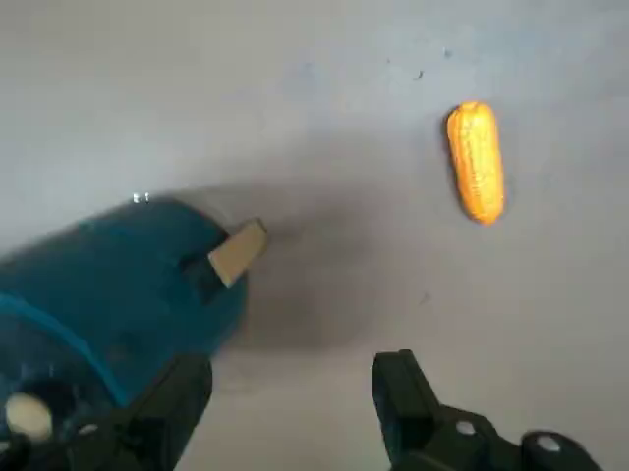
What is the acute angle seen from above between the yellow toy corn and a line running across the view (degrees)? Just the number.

73

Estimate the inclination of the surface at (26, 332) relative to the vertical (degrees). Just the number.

81

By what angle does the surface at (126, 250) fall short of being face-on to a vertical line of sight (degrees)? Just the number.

83

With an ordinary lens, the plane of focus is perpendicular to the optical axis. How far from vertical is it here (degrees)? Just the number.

71

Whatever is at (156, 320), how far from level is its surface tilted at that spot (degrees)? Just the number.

86

